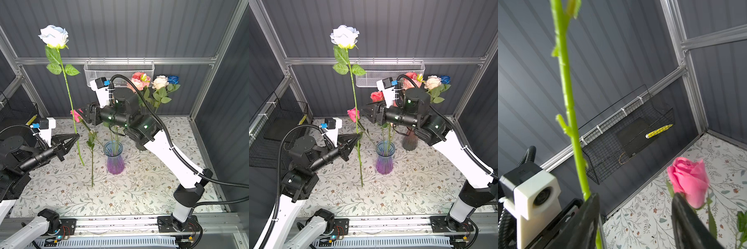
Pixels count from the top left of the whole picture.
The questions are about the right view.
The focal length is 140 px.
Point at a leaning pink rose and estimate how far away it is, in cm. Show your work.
Position in the image: (689, 181)
Opposite edges: (673, 187), (707, 177)
Size in the image = sqrt((707 - 673)**2 + (187 - 177)**2) = 35 px
Actual size ~ 4.4 cm
Distance from the camera = focal length * actual size / size in the image = 140 * 4.4 / 35 = 17.6 cm
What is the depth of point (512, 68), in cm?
43.2
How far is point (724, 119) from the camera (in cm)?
69.1
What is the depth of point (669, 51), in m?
0.64
